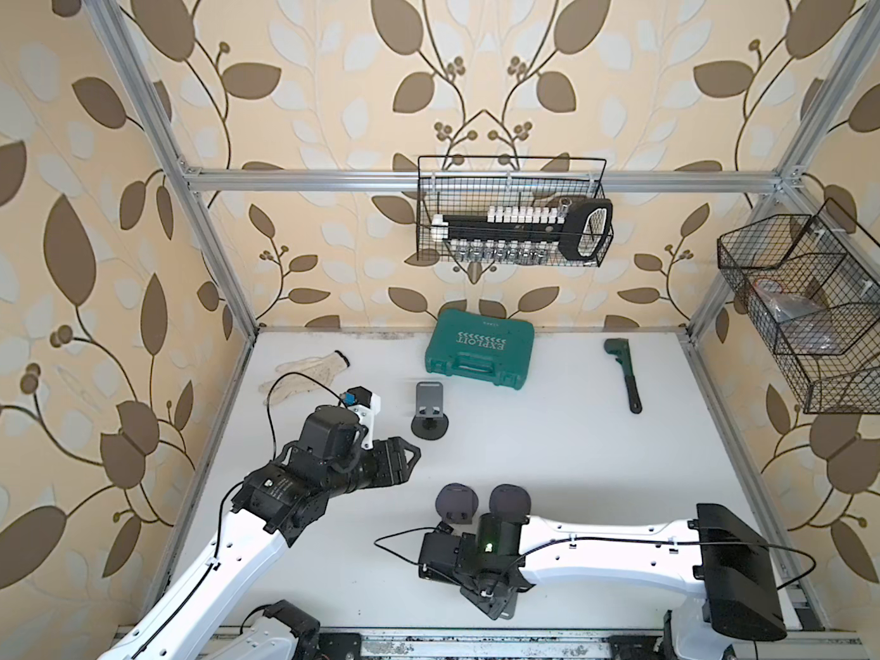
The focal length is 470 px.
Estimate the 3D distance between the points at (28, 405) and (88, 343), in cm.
13.1
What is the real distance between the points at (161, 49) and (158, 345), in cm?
50.9
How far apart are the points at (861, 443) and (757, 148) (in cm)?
57.0
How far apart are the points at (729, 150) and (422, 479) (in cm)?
88.1
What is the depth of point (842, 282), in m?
0.765
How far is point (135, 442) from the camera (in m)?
0.822
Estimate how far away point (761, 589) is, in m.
0.455
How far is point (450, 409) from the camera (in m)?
1.098
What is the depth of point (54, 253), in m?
0.642
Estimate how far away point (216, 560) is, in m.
0.462
